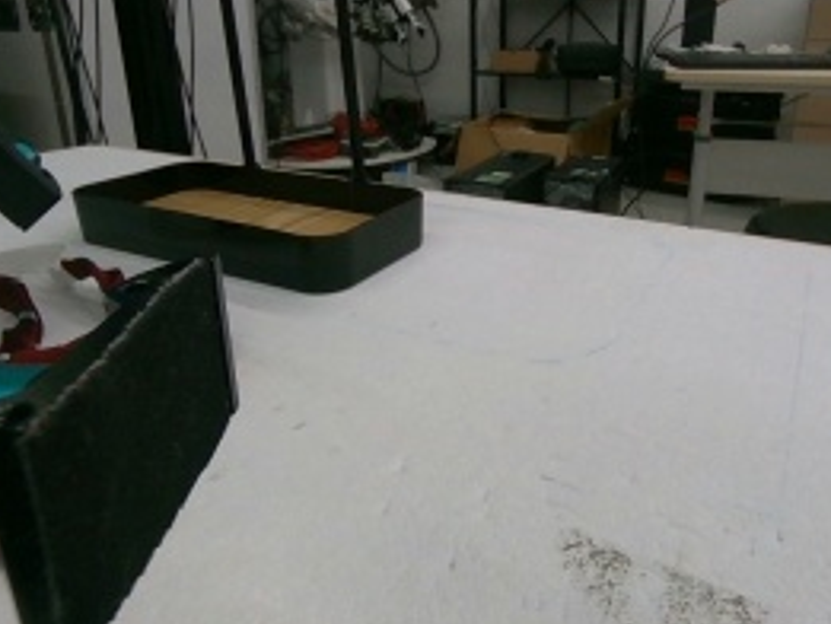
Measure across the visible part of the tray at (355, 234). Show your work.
Physical size ≈ 20.0 cm
Opposite edges: (73, 199), (414, 248)
Apparent size = √((414 − 73)² + (248 − 199)²) = 345 px
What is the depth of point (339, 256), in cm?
33.4
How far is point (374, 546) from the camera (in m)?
0.183
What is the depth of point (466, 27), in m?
3.000
